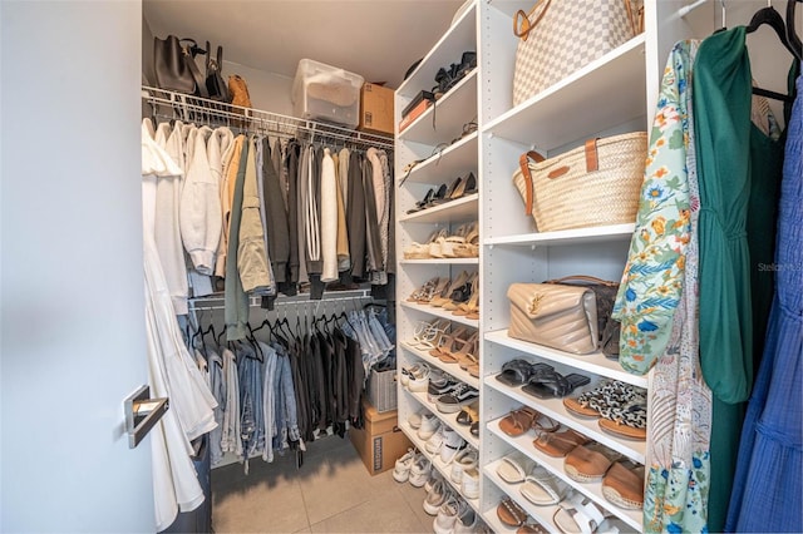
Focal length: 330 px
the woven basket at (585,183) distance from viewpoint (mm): 891
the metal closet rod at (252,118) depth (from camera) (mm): 1690
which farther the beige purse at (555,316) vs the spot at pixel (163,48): spot at pixel (163,48)
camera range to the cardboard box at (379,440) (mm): 1842
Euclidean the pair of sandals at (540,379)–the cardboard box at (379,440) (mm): 1145
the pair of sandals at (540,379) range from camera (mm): 1068
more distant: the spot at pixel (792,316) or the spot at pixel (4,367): spot at pixel (792,316)
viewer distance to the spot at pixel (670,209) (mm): 654
